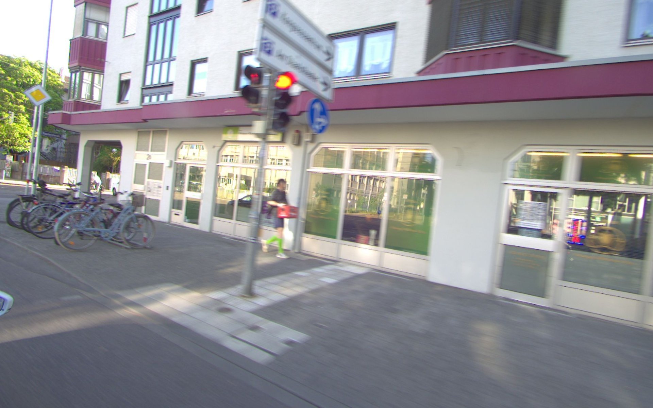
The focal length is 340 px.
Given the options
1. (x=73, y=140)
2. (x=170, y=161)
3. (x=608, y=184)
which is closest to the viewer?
(x=608, y=184)

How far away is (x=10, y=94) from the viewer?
3344 centimetres

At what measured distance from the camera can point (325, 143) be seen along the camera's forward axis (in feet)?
29.3

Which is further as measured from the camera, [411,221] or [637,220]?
[637,220]

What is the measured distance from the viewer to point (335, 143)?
872 cm

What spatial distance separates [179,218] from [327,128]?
8288mm

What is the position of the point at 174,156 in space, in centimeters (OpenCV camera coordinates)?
(-559, -199, 1223)

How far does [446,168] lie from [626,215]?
5144mm

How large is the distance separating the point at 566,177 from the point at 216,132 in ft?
31.7

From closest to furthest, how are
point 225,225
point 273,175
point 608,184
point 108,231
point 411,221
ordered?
point 608,184, point 108,231, point 411,221, point 225,225, point 273,175

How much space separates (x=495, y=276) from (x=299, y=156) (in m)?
5.57

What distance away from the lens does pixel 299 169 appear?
923 centimetres

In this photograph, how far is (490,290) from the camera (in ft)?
22.0

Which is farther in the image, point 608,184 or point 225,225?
point 225,225

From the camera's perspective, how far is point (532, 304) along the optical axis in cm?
627

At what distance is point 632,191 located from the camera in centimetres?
565

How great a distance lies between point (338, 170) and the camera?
8.67 metres

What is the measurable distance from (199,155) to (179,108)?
3250 millimetres

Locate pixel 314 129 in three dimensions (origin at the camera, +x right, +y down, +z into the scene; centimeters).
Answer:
(-23, -137, 568)

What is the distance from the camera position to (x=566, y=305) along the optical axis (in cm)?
611

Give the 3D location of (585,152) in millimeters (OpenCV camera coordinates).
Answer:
(4623, -1050, 6032)

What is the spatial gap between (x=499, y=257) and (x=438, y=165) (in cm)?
221

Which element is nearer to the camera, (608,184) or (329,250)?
(608,184)
